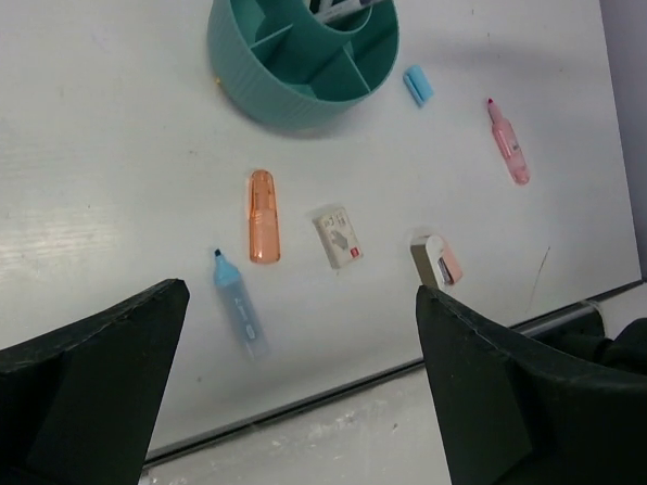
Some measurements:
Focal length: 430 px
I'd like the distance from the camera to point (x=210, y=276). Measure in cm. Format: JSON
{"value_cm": 36.8}
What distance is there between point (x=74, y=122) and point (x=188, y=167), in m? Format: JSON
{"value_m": 0.092}
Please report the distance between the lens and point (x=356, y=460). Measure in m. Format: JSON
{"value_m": 0.419}
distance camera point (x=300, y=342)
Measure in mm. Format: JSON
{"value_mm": 404}
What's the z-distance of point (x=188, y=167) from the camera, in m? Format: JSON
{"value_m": 0.365}
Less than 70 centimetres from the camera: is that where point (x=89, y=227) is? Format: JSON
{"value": true}
